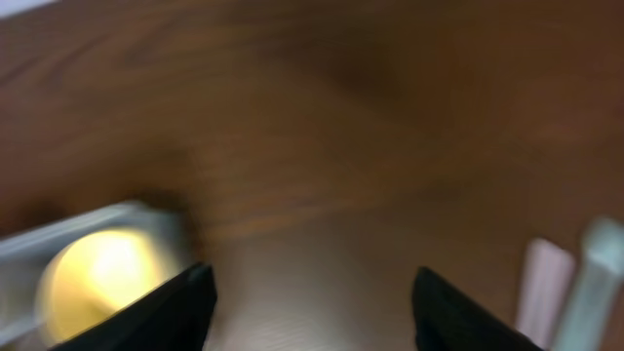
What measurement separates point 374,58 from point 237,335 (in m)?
0.35

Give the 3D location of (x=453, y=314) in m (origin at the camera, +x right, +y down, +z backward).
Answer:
(0.031, 0.030, -0.068)

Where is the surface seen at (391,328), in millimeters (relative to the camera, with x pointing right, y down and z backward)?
(88, 164, -336)

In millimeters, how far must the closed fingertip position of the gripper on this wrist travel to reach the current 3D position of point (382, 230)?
266

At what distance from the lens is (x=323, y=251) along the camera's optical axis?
347 millimetres

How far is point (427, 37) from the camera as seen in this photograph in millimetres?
366

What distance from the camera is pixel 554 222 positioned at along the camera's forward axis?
34.0 cm

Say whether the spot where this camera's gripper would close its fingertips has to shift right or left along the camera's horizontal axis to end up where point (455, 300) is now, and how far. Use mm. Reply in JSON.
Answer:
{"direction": "right", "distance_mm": 34}

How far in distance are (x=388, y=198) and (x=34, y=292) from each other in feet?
1.34

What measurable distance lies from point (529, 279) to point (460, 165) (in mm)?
141

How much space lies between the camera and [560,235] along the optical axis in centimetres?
33.8

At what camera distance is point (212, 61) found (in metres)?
0.37

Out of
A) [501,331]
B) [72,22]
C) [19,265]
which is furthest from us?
[72,22]

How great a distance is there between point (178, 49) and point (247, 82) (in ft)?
0.31

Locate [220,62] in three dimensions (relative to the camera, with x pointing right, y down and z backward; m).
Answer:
(-0.104, -0.132, -0.373)

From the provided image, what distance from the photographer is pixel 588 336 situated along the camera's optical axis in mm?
327

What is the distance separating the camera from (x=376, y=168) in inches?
13.94

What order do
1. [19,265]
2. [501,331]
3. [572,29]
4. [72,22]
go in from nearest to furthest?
[501,331]
[19,265]
[572,29]
[72,22]

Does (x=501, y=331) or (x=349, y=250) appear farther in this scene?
(x=349, y=250)

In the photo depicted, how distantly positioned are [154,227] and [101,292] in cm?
8.5

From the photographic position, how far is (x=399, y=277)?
0.34 meters

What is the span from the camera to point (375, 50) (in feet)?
1.21

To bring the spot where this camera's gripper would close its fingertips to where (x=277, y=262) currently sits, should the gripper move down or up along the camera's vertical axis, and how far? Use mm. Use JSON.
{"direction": "down", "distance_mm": 63}

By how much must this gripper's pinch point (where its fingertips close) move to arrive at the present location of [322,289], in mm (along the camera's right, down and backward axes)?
(14, 90, -249)

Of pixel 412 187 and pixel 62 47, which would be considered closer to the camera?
pixel 412 187

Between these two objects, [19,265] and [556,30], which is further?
[556,30]

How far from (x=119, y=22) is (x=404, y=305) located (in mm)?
469
